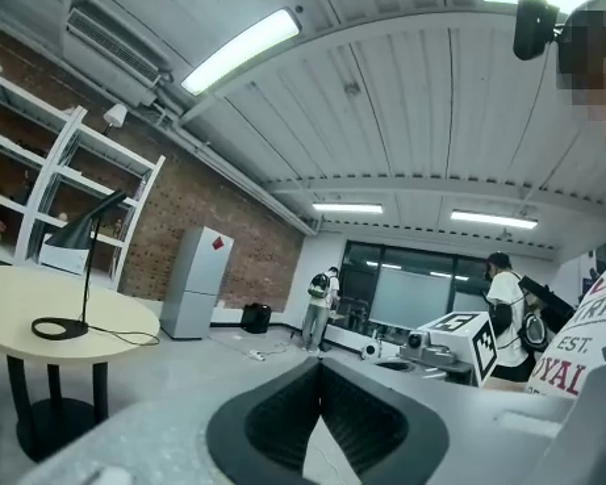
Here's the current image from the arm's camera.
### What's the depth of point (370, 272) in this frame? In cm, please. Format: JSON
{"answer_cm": 417.5}

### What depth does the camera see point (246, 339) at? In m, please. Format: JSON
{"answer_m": 2.892}

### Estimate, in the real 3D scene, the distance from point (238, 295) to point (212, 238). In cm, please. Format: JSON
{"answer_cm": 148.5}

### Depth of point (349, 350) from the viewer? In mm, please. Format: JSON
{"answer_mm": 3695}

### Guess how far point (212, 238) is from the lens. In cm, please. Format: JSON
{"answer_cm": 239.7}

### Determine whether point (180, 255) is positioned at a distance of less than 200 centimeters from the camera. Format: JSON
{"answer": false}

